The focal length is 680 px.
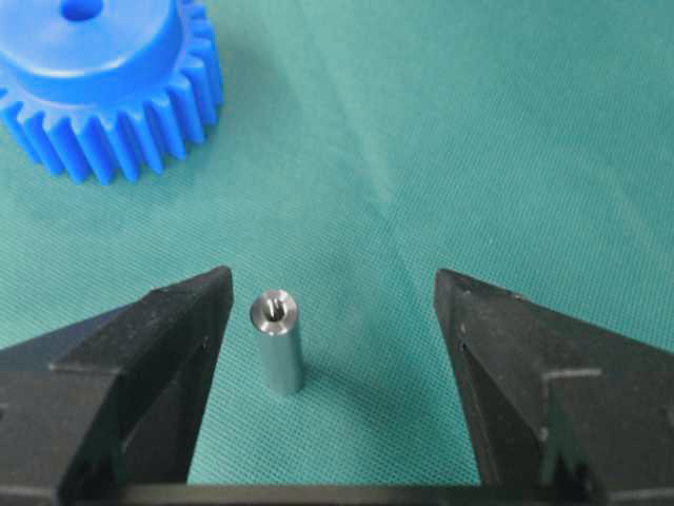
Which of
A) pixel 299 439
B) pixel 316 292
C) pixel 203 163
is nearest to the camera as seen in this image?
pixel 299 439

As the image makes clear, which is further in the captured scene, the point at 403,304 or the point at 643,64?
the point at 643,64

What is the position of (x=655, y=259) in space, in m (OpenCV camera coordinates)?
(0.108, -0.001, 0.228)

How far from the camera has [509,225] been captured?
9.24 inches

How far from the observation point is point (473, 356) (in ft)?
0.456

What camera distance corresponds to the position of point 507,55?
0.274 metres

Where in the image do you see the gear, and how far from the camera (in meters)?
(104, 78), 0.213 meters

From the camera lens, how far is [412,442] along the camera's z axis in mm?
198

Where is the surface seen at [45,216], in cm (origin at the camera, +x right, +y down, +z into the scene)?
(-9.9, -1.6, 23.6)

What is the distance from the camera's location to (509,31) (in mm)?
281

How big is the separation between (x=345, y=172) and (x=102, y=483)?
0.172 metres

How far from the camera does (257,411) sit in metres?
0.203

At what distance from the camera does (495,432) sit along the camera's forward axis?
0.127 metres

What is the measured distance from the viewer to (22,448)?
79mm

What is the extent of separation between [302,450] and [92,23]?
14.9 cm

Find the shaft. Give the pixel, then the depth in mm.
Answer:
(277,343), 169 mm

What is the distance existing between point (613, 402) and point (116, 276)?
0.174 m

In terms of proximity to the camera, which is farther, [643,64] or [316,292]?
[643,64]

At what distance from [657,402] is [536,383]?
0.019 meters
